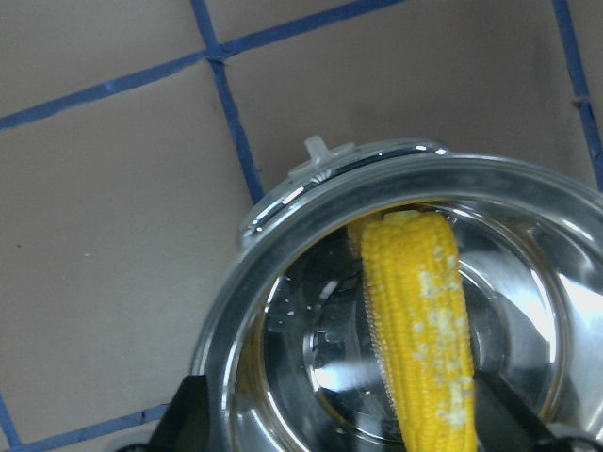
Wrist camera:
How far must the end effector move forward until its tips are level with the corn at pixel (415,300)? I need it in centimetres. -> Approx. 7.3 centimeters.
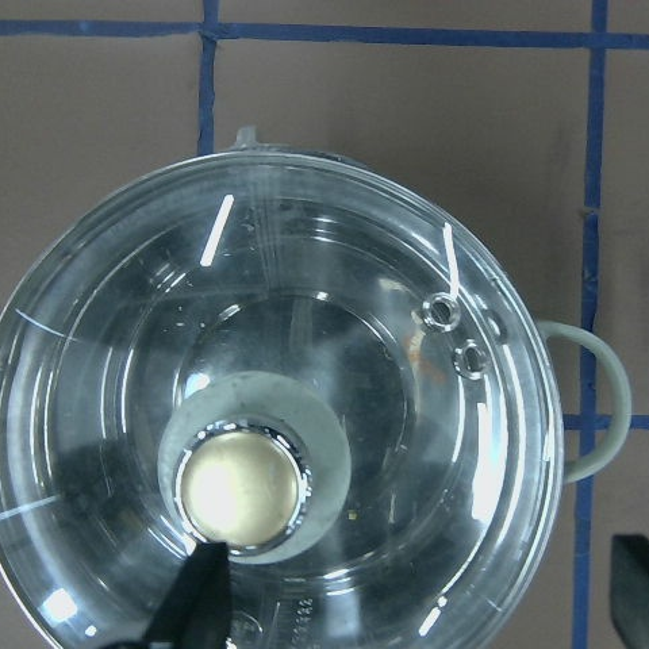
How far must the end effector move forward until its tips are level with the lid? I need it in centimetres. -> Approx. 19.7 centimeters.
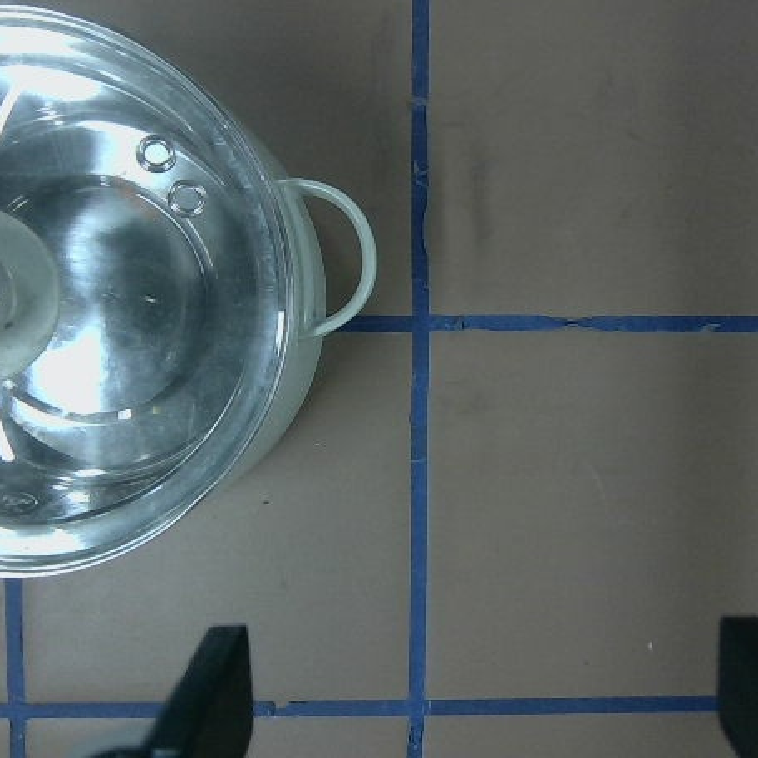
How far must the end effector move forward until its tips are level with the lid at pixel (88,251)? I need it in centimetres. -> Approx. 25.6 centimeters.
